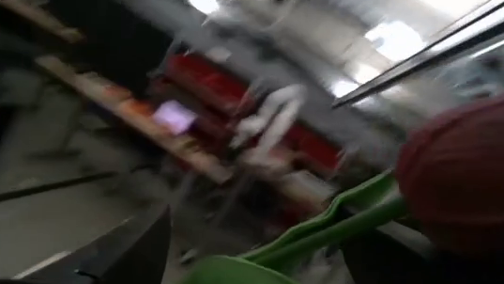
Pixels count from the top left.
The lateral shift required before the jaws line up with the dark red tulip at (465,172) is 1.4 in right.
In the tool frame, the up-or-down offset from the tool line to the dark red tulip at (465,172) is 1.4 in up.
